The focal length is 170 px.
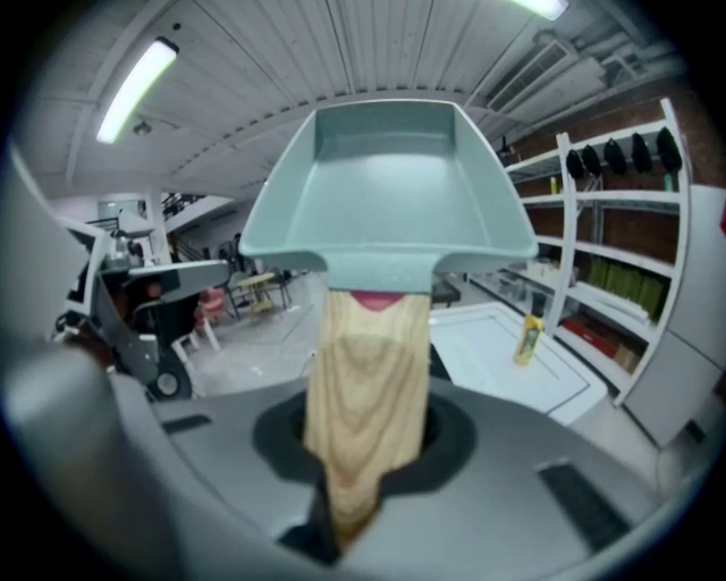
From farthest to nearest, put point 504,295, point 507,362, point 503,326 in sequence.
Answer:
point 504,295, point 503,326, point 507,362

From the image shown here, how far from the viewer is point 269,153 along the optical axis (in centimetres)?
248.8

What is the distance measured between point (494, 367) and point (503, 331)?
192 millimetres

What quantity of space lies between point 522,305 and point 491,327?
185.9 cm

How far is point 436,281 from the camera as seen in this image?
1.504 m

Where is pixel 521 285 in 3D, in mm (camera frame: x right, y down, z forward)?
(1862, -7, 1654)

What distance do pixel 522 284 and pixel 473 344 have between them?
189.9 centimetres

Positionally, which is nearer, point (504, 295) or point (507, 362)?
point (507, 362)

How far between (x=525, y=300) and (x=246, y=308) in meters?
4.874

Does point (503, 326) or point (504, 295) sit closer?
point (503, 326)

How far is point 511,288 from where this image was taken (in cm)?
182.4

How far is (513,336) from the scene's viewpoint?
47.7 cm

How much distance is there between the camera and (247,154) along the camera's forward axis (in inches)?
88.99

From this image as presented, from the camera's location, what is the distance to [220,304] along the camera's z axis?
2.588 meters

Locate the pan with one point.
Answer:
(390, 192)

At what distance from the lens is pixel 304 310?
292.9cm

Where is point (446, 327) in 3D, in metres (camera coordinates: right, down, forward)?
(0.306, 0.160, 0.616)

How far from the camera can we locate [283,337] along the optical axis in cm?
213.3
